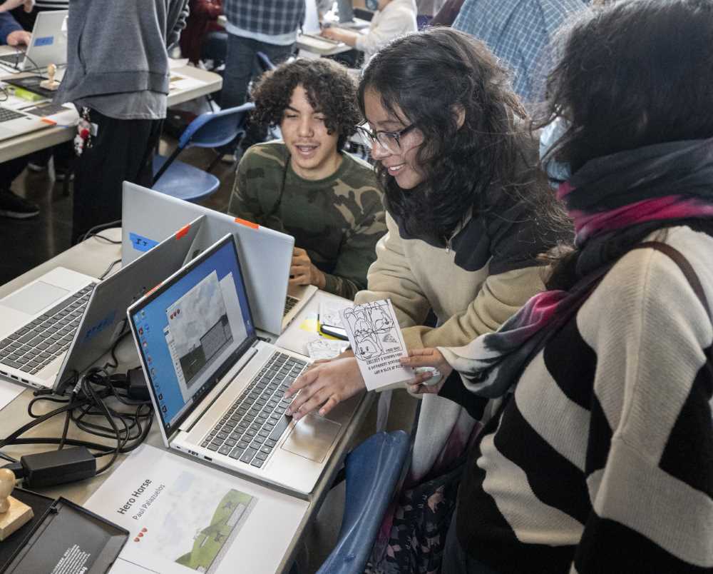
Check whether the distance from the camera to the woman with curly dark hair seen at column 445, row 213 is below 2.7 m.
yep
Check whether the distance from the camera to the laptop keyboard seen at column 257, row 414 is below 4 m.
yep
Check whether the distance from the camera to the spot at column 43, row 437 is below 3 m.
yep
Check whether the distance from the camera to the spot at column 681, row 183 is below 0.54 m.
nope
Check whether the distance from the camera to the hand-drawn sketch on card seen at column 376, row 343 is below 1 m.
nope
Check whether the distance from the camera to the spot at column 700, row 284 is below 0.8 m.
nope
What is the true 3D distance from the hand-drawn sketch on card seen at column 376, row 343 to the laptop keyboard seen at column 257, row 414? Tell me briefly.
That's roughly 0.25 m.
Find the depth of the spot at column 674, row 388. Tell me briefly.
About 1.19 m.
